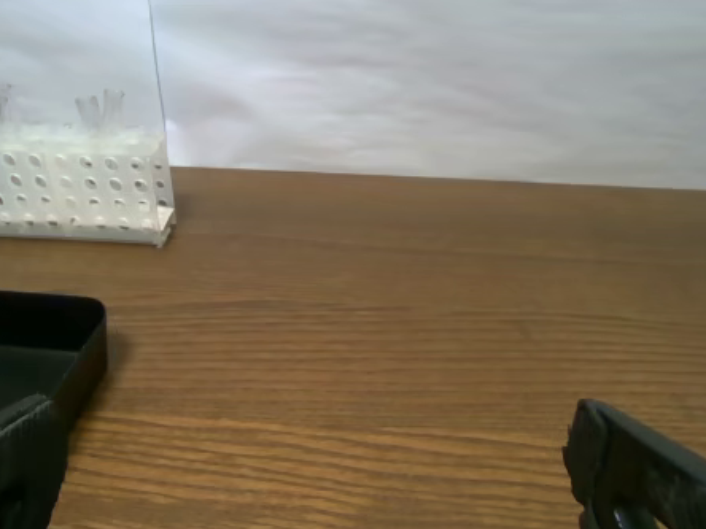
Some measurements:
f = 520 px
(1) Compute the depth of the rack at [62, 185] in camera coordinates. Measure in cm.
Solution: It's about 43.0 centimeters away.
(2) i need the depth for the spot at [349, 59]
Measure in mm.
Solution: Its depth is about 561 millimeters.
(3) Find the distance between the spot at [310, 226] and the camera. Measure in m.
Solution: I'd say 0.512 meters.
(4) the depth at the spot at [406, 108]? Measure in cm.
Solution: Depth: 59.0 centimeters.
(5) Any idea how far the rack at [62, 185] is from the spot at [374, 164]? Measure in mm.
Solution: It comes to 342 millimeters.
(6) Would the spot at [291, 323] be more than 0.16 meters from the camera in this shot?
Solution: yes
